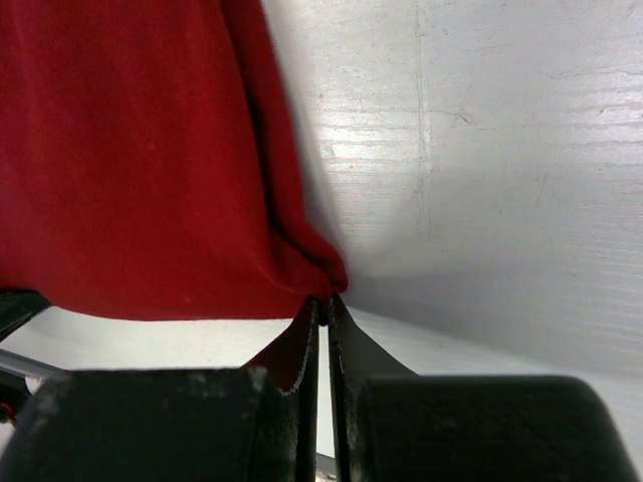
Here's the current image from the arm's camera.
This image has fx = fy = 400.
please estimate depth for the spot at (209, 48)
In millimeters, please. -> Close to 114 mm.
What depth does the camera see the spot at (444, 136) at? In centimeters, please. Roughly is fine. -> 10 cm, roughly.
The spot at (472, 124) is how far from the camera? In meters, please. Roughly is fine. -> Approximately 0.10 m.
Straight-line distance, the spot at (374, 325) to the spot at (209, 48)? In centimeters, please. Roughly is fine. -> Straight line: 11 cm.
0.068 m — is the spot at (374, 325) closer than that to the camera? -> No
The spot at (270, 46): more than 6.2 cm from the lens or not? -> Yes
